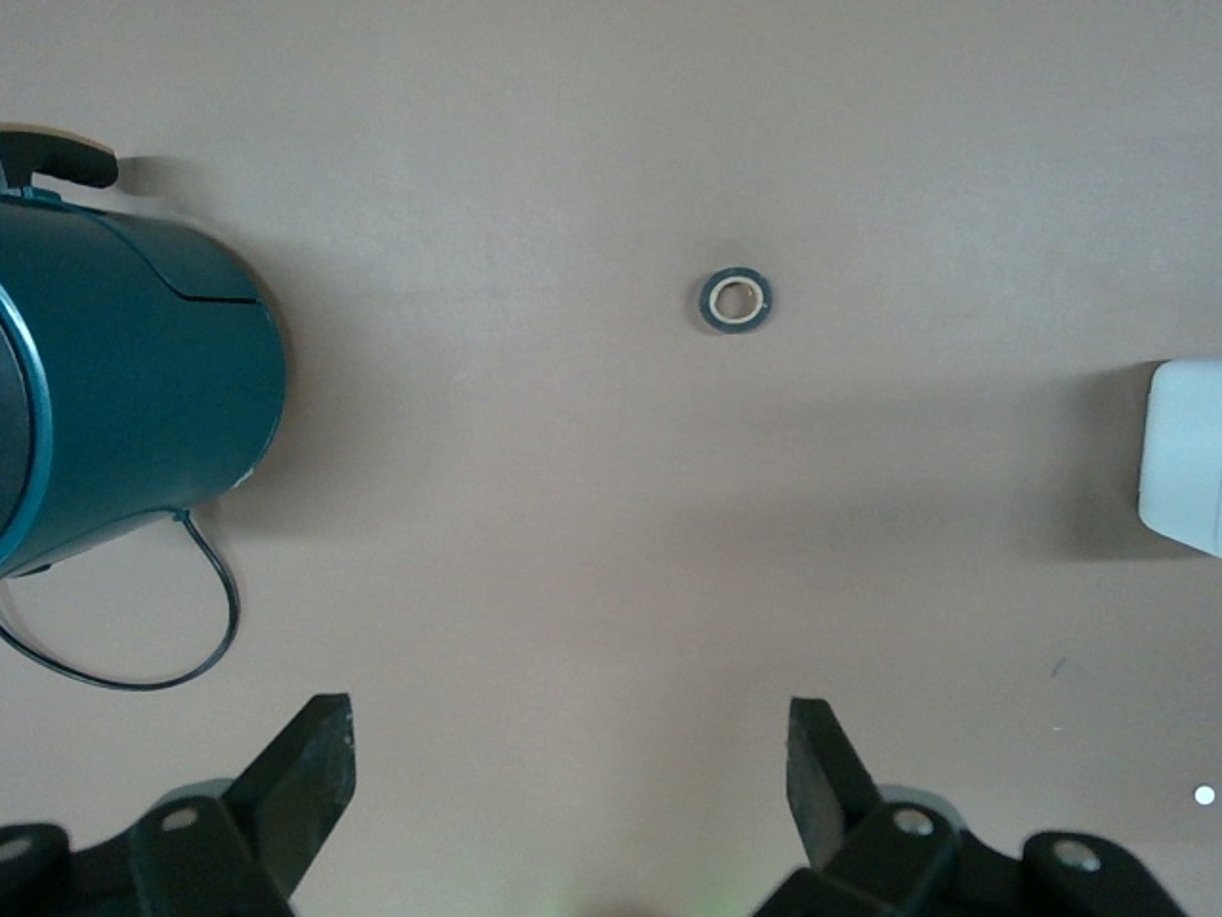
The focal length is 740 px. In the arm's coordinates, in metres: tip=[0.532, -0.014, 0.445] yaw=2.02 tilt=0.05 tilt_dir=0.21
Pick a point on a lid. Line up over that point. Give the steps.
Lid: pixel (14, 402)
Going straight down, the gripper lands at: (611, 468)
Offset right in the picture ~ -0.279 m
Offset up in the picture ~ 0.072 m
Picture right, in the arm's axes = (cos(yaw), sin(yaw)) = (cos(2.02), sin(2.02)) = (-0.434, 0.901)
Picture up, in the arm's axes = (-sin(yaw), cos(yaw)) = (-0.901, -0.434)
Move = offset right * picture right + offset up * picture up = -0.279 * (-0.434, 0.901) + 0.072 * (-0.901, -0.434) = (0.056, -0.283) m
Target = tip + move = (0.532, -0.014) + (0.056, -0.283) = (0.588, -0.297) m
Length of the move = sqrt(0.056**2 + (-0.283)**2) = 0.288 m
Lined up before moving (within 0.02 m)? 0.288 >= 0.02, so no
